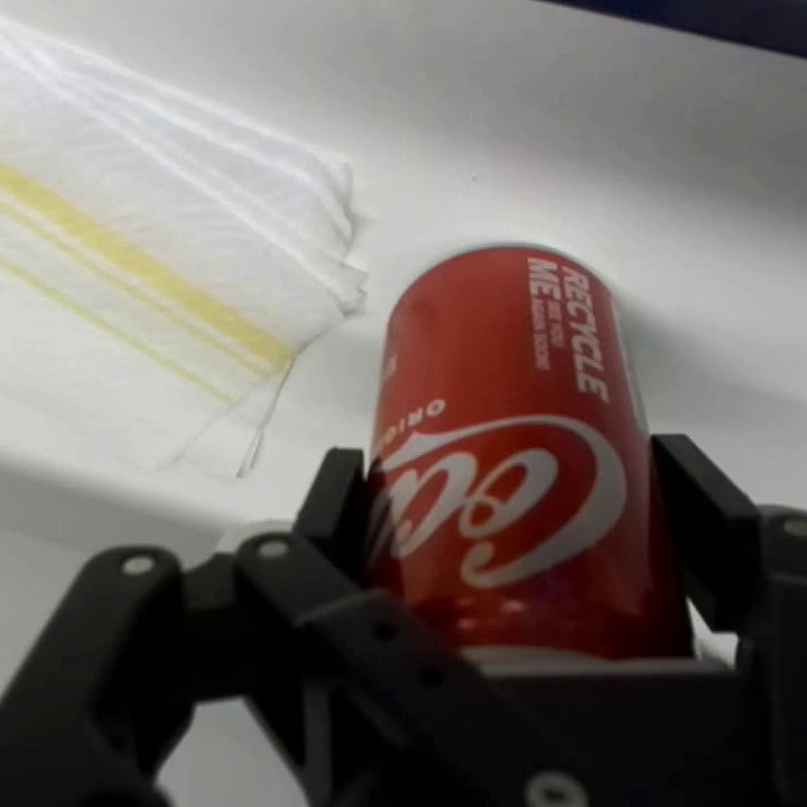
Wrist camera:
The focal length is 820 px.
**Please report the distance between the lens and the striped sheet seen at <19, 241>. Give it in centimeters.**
about 22.8 cm

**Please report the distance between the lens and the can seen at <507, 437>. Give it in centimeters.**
about 14.2 cm

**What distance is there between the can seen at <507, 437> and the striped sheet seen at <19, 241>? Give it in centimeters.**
about 15.6 cm

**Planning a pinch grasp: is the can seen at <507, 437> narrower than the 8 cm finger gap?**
yes

